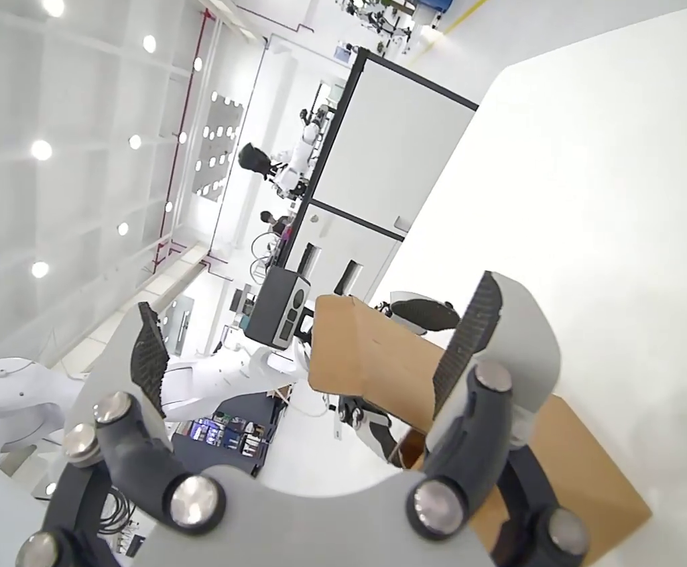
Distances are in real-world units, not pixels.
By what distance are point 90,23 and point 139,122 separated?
65.88 inches

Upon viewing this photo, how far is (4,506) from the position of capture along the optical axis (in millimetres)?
313

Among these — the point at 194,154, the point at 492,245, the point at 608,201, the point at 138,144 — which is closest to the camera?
the point at 608,201

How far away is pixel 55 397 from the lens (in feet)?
1.505

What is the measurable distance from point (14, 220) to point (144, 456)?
616.8 centimetres

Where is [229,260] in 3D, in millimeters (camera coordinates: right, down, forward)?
(-2536, -544, 6961)

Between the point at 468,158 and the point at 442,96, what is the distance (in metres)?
0.373

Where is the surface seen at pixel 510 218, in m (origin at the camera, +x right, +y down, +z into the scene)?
(0.177, -0.071, 0.342)

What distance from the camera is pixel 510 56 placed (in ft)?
6.584

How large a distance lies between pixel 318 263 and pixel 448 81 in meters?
3.062

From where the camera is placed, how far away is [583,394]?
7.84 inches

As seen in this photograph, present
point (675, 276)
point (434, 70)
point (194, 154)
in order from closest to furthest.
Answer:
point (675, 276) < point (434, 70) < point (194, 154)

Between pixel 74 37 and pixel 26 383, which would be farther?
pixel 74 37

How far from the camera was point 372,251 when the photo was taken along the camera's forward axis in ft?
3.045

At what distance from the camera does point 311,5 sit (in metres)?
5.664

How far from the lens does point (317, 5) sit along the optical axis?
5682mm

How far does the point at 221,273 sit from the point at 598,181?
7287 mm

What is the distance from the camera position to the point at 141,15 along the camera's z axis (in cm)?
456.7

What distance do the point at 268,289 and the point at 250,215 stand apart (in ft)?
22.682

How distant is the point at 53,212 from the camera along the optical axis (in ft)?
15.104

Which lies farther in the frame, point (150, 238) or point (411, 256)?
point (150, 238)

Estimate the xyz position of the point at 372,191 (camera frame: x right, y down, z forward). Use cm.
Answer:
(7.3, -24.7, 84.5)

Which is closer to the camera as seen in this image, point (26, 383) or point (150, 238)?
point (26, 383)
